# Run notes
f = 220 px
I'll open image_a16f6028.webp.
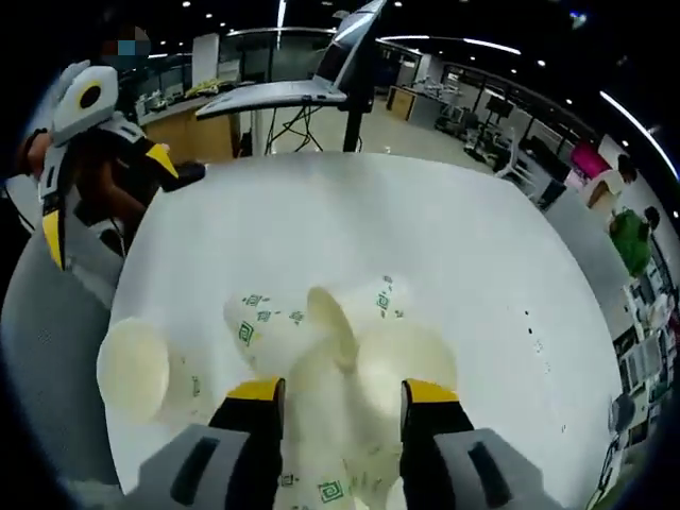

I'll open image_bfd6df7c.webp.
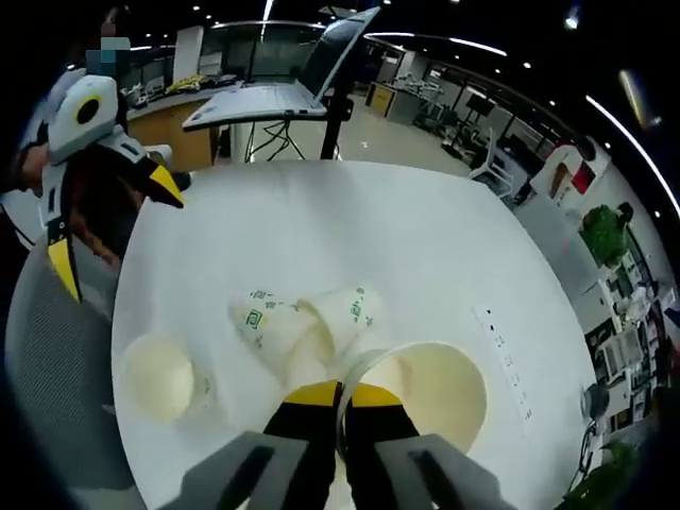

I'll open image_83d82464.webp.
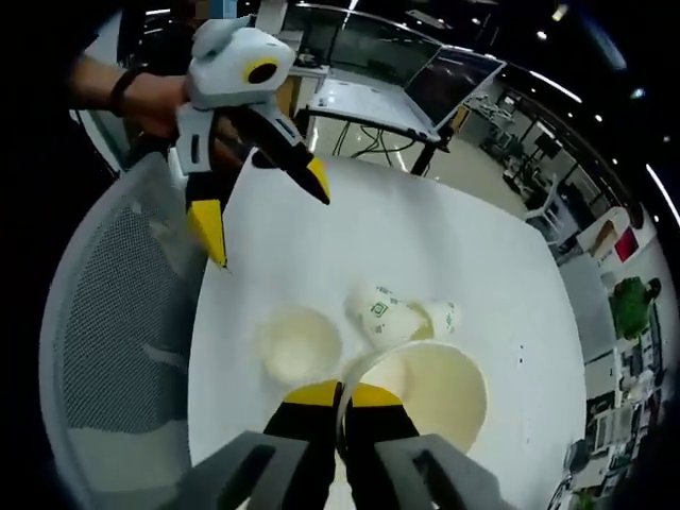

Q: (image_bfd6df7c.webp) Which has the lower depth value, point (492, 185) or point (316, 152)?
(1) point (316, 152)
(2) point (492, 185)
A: (2) point (492, 185)
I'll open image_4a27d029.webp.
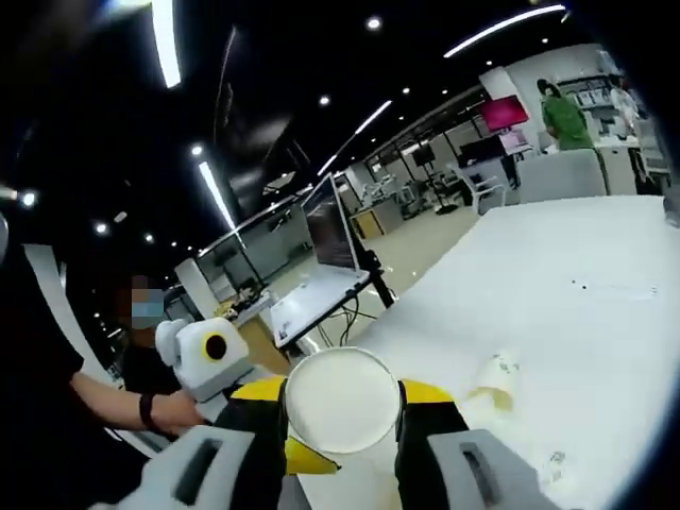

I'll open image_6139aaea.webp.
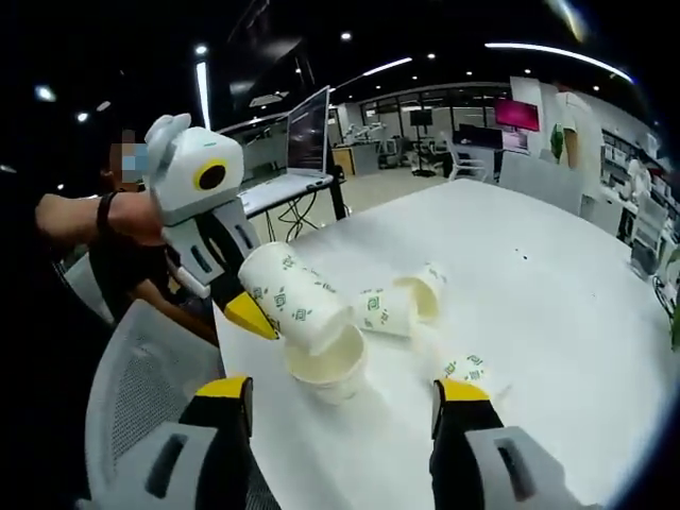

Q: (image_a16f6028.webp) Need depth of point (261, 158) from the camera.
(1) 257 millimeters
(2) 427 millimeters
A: (2) 427 millimeters
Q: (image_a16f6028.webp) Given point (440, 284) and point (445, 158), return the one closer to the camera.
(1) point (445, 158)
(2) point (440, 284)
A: (2) point (440, 284)
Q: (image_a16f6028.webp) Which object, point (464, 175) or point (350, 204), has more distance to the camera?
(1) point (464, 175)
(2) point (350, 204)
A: (1) point (464, 175)
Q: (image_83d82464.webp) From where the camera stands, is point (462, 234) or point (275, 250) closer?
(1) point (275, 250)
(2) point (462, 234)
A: (1) point (275, 250)
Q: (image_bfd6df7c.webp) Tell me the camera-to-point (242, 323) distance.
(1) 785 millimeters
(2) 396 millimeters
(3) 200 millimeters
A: (3) 200 millimeters
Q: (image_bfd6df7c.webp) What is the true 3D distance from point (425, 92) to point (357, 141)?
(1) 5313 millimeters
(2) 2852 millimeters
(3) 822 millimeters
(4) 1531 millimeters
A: (2) 2852 millimeters
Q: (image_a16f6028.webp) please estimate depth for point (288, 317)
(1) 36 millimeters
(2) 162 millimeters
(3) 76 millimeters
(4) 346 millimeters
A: (2) 162 millimeters
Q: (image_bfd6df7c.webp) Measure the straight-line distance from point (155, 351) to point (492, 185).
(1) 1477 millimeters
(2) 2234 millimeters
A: (2) 2234 millimeters
